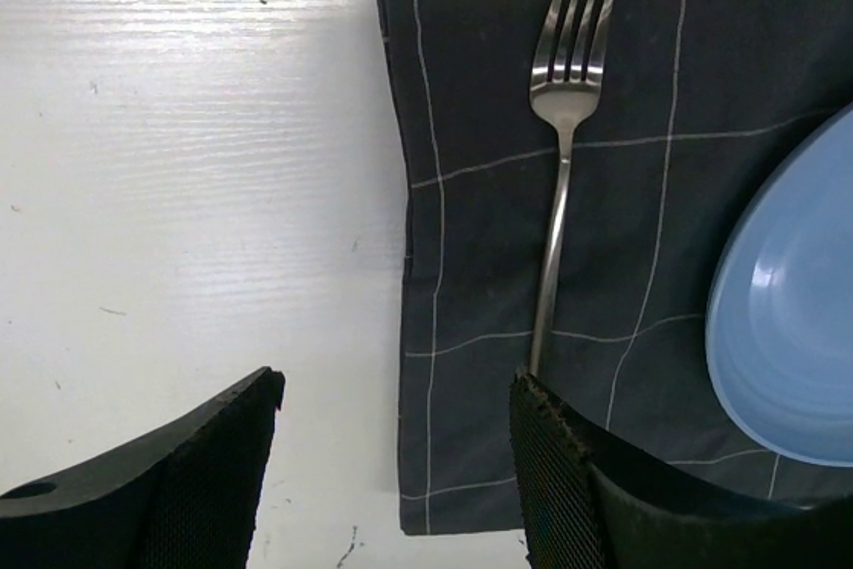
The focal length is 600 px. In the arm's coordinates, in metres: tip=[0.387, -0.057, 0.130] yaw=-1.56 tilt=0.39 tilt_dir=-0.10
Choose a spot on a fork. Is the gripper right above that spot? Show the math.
Fork: at (563, 84)
Spot straight below the gripper: (388, 219)
Error right in the image ~ 0.065 m
Error up in the image ~ 0.055 m
Image right, in the arm's axes = (cos(yaw), sin(yaw)) = (cos(-1.56), sin(-1.56)) = (0.011, -1.000)
Image up, in the arm's axes = (-sin(yaw), cos(yaw)) = (1.000, 0.011)
Move = error right * image right + error up * image up = 0.065 * (0.011, -1.000) + 0.055 * (1.000, 0.011) = (0.056, -0.064) m
New position = tip + move = (0.387, -0.057) + (0.056, -0.064) = (0.443, -0.121) m
Distance to move = sqrt(0.056**2 + (-0.064)**2) = 0.085 m
Lined up (within 0.02 m)? 0.085 >= 0.02, so no
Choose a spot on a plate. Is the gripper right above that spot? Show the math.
Plate: at (804, 305)
Spot straight below the gripper: (388, 219)
Error right in the image ~ 0.190 m
Error up in the image ~ -0.040 m
Image right, in the arm's axes = (cos(yaw), sin(yaw)) = (cos(-1.56), sin(-1.56)) = (0.011, -1.000)
Image up, in the arm's axes = (-sin(yaw), cos(yaw)) = (1.000, 0.011)
Move = error right * image right + error up * image up = 0.190 * (0.011, -1.000) + (-0.040) * (1.000, 0.011) = (-0.038, -0.190) m
New position = tip + move = (0.387, -0.057) + (-0.038, -0.190) = (0.349, -0.247) m
Distance to move = sqrt((-0.038)**2 + (-0.190)**2) = 0.194 m
Lined up (within 0.02 m)? 0.194 >= 0.02, so no
